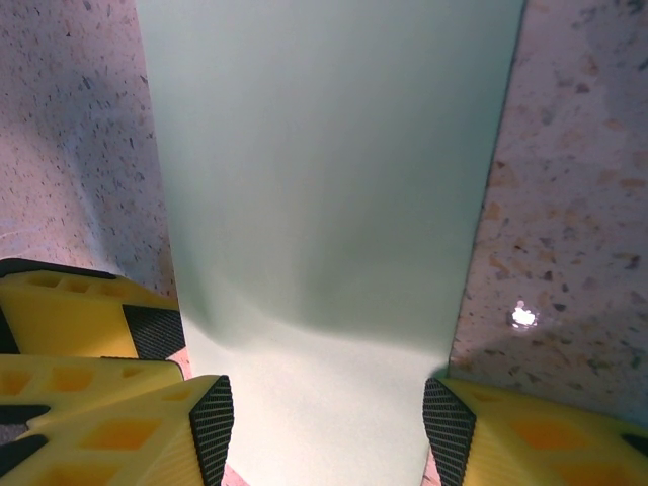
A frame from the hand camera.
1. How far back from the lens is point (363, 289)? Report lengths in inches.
around 3.7 in
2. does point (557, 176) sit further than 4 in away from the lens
nope
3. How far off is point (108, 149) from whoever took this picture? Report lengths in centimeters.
around 14.8 cm
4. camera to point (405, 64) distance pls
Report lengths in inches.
around 2.7 in
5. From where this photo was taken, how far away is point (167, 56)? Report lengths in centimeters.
around 10.8 cm
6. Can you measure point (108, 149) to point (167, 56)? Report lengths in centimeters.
around 5.8 cm
